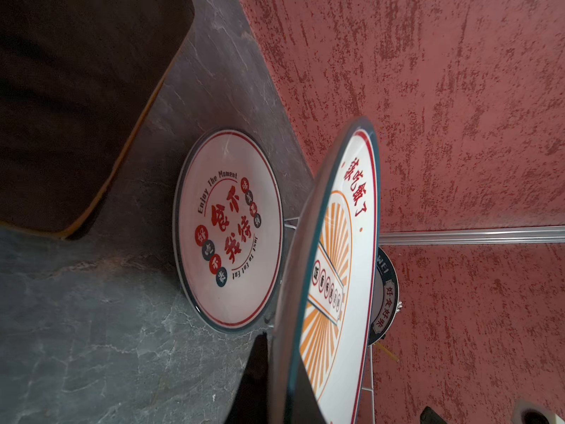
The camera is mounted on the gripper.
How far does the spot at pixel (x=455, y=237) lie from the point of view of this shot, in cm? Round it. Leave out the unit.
79

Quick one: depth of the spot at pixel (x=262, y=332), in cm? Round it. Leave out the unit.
33

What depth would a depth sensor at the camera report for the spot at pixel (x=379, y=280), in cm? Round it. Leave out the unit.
40

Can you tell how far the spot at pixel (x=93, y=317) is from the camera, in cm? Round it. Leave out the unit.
14

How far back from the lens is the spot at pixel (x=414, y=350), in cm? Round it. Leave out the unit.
71

